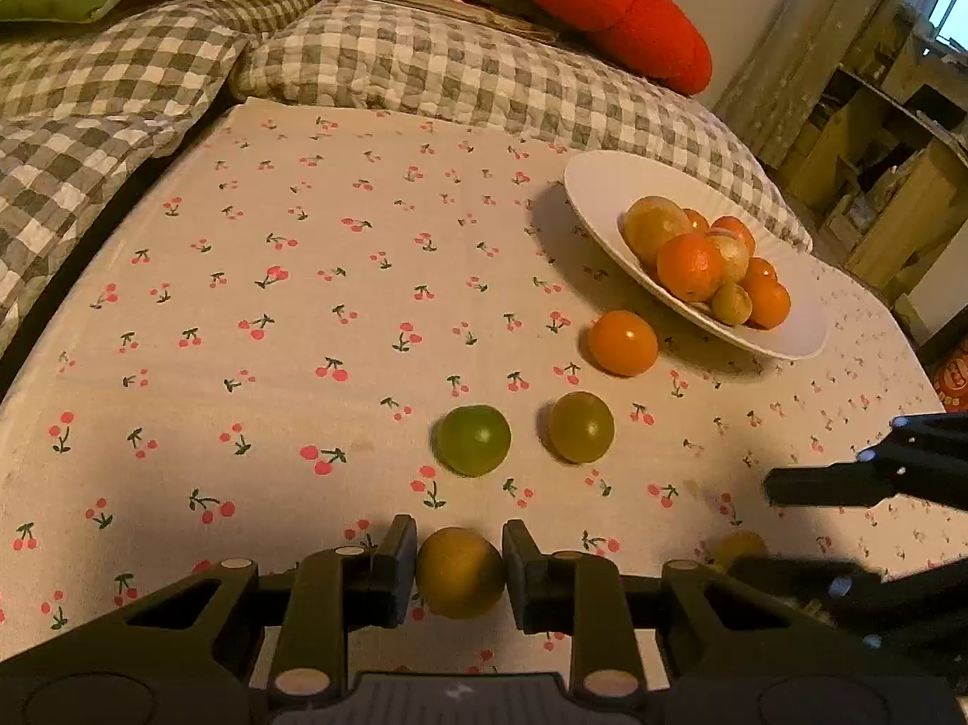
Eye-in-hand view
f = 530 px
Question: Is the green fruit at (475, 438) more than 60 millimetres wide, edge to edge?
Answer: No.

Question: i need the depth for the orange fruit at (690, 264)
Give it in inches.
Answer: 11

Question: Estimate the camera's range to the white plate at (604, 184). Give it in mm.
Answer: 329

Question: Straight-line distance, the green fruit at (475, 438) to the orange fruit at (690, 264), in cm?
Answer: 17

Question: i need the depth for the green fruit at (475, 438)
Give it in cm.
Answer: 19

